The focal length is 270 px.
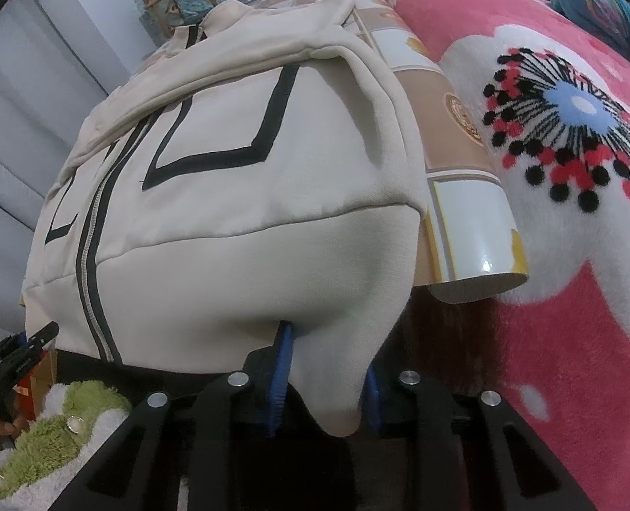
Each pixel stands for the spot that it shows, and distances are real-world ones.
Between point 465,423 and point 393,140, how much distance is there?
101 millimetres

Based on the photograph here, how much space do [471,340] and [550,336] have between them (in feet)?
0.139

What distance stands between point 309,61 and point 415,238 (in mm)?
197

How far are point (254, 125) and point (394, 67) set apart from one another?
0.103 m

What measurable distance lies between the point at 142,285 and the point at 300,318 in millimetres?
106

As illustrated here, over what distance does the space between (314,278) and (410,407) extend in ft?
0.189

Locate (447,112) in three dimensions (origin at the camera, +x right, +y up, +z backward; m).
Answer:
(0.069, 0.076, -0.117)

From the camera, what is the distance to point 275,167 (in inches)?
5.63

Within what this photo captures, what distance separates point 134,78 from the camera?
0.356 meters

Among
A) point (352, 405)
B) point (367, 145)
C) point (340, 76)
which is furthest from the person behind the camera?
point (340, 76)

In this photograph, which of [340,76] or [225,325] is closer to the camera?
[225,325]

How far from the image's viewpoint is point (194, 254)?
0.439 feet

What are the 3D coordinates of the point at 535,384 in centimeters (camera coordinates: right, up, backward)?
(9.5, -5.5, -7.8)

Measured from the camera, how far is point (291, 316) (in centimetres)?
10.7

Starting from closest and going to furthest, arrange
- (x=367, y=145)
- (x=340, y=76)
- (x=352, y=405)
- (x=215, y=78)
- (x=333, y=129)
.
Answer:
(x=352, y=405) < (x=367, y=145) < (x=333, y=129) < (x=340, y=76) < (x=215, y=78)

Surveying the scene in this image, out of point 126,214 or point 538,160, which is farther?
point 126,214

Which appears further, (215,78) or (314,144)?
(215,78)

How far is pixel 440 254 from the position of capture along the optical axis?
0.092m

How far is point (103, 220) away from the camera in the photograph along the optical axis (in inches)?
7.02

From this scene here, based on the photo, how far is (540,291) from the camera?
88 millimetres

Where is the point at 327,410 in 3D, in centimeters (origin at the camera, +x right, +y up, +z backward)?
(0.5, -6.0, -9.4)

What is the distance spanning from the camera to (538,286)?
0.293 ft

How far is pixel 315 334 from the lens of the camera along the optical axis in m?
0.104
